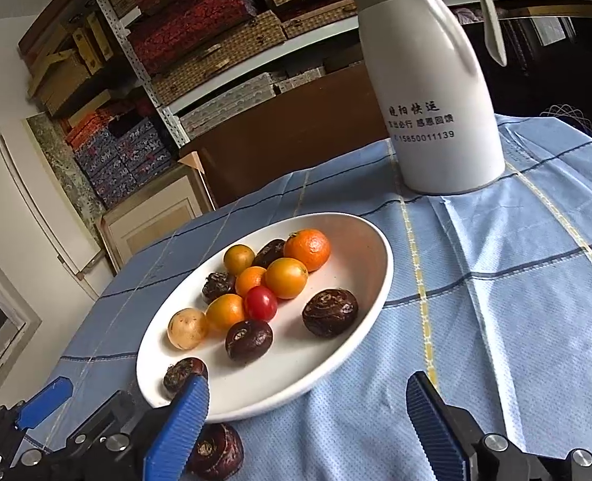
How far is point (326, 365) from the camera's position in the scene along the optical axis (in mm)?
180

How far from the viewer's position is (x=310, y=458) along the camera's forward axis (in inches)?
6.48

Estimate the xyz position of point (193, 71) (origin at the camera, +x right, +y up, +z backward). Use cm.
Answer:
(-38.1, 64.5, -107.3)

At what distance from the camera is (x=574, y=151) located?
0.290 metres

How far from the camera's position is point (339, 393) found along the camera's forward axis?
202 mm

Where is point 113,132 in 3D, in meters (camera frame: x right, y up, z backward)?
(-0.876, 0.554, -1.353)

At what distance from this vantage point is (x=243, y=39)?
3.277ft

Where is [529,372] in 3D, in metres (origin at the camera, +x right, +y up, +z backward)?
(0.138, -0.072, -0.145)

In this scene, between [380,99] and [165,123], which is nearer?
[380,99]

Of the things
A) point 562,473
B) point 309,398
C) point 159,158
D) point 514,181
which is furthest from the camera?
point 159,158

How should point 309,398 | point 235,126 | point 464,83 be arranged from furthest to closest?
point 235,126, point 464,83, point 309,398

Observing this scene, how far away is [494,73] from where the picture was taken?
5.751ft

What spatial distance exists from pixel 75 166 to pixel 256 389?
1687 millimetres

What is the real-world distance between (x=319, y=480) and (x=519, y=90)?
2.531 m

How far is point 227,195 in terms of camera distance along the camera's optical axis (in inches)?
50.88

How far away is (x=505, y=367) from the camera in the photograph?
158mm

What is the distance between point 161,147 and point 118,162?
256 millimetres

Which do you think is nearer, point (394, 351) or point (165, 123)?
point (394, 351)

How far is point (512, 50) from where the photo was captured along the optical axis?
66.05 inches

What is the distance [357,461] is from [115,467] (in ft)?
0.479

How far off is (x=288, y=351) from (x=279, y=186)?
0.419 meters

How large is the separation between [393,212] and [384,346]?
0.191 meters

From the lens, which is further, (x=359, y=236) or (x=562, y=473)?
(x=359, y=236)
